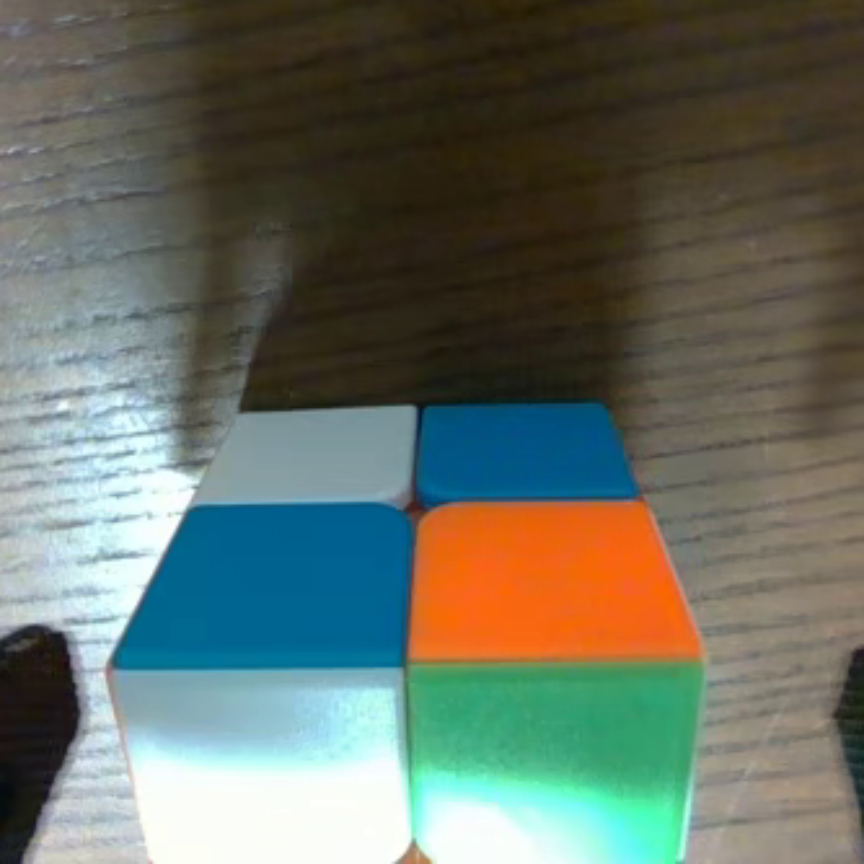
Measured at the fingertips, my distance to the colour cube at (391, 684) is 3.0 cm.
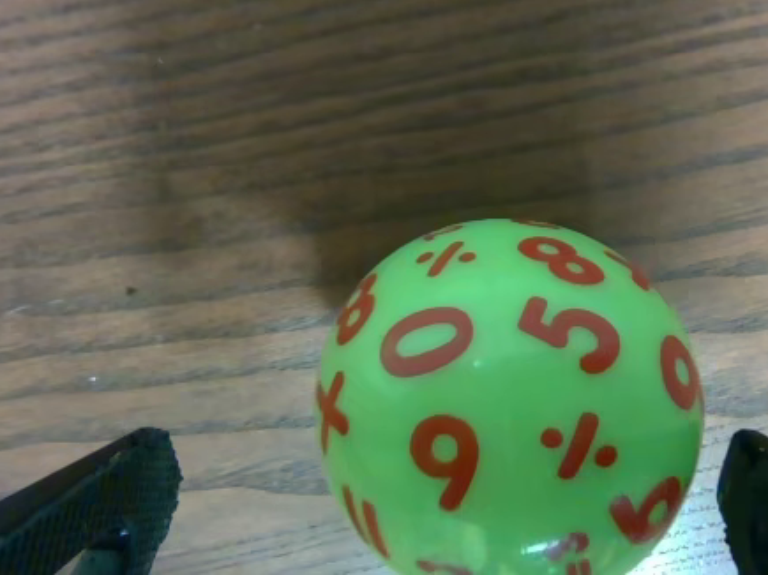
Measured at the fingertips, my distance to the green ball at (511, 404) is 2.9 cm.
